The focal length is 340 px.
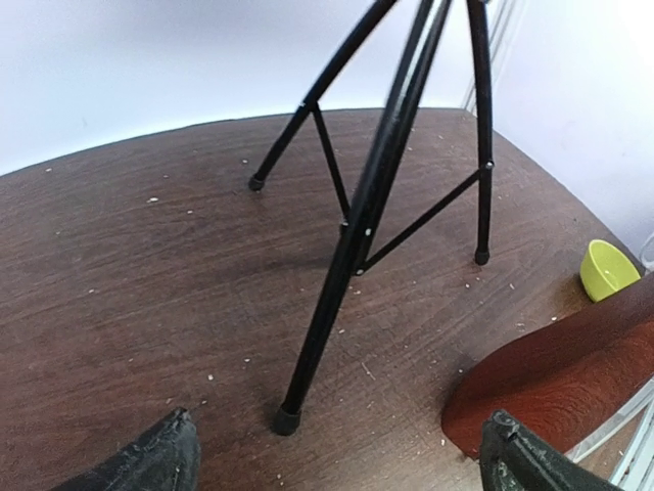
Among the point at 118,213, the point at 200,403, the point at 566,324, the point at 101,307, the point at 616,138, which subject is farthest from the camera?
the point at 616,138

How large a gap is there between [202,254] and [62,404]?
0.20 m

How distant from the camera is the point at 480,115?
23.4 centimetres

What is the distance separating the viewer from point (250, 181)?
0.40m

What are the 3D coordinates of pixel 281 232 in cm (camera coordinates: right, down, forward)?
(-5.9, -2.6, 37.3)

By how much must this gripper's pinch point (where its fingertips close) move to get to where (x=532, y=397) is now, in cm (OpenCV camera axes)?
(12.3, 3.6, 8.8)

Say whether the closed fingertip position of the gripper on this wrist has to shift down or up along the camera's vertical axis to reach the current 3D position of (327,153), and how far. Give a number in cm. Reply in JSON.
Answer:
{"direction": "up", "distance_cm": 14.8}

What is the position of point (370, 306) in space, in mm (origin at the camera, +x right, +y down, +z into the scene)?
(33, 48, 327)

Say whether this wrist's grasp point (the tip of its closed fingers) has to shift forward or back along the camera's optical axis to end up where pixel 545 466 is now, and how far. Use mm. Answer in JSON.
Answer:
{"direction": "back", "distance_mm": 34}

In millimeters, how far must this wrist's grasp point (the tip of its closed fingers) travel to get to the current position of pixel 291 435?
160

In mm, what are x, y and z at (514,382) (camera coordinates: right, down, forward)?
(121, 85, 202)

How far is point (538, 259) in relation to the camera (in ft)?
1.41

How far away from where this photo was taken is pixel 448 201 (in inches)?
11.36

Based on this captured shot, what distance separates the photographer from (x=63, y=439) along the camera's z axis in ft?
0.60

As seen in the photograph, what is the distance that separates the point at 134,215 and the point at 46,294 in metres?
0.14

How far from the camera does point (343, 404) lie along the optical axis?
0.843 ft

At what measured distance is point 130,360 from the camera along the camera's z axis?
0.796 ft

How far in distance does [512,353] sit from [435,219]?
0.779 feet

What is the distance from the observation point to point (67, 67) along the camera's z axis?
34.0 cm

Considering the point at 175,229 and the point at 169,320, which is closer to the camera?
the point at 169,320

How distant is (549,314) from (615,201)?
449 millimetres

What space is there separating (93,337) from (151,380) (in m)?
0.07

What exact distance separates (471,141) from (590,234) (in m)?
0.30

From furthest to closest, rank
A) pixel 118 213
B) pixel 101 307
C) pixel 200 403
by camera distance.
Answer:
pixel 118 213 → pixel 101 307 → pixel 200 403

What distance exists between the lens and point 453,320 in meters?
0.33

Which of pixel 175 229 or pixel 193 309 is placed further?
pixel 175 229

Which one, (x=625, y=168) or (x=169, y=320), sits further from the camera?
(x=625, y=168)
